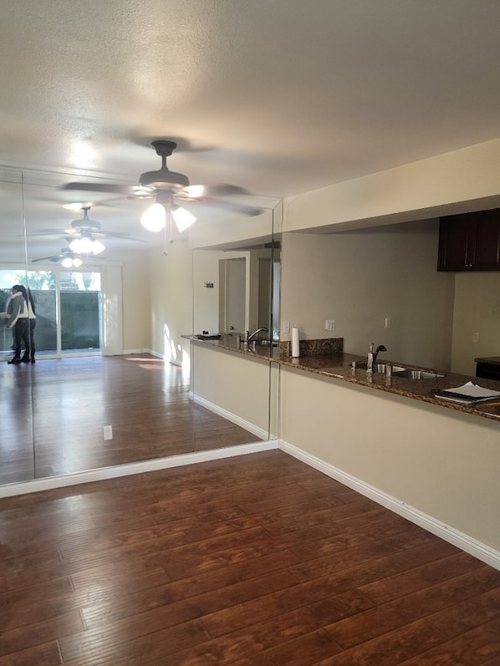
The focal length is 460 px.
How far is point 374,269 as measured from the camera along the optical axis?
14.9ft

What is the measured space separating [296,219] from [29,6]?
2.89 metres

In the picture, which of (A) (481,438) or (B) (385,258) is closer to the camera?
(A) (481,438)

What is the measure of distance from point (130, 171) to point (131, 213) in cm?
114

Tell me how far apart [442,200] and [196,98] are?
1.59 m

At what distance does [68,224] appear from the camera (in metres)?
4.30

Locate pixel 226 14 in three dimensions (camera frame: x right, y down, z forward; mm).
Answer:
(-73, -982, 1403)

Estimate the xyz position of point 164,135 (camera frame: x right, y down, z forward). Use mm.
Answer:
(-471, -1086, 2512)

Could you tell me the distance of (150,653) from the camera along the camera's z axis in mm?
1912

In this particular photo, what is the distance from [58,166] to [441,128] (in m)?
2.55

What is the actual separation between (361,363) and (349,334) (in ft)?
2.13

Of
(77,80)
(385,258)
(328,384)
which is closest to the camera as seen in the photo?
(77,80)

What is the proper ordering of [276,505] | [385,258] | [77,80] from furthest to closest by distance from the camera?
1. [385,258]
2. [276,505]
3. [77,80]

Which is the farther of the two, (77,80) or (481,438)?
(481,438)

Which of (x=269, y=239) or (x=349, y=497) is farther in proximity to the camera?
(x=269, y=239)

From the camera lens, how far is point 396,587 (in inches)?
92.5

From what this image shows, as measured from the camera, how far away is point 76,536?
2.81 m

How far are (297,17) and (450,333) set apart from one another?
435 cm

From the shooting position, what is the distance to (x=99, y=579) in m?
2.38

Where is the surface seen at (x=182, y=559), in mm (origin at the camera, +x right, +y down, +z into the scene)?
(-377, 1271, 2575)

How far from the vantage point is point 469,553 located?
265cm

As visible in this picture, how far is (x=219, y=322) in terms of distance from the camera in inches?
186

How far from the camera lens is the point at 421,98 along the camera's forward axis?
1979mm
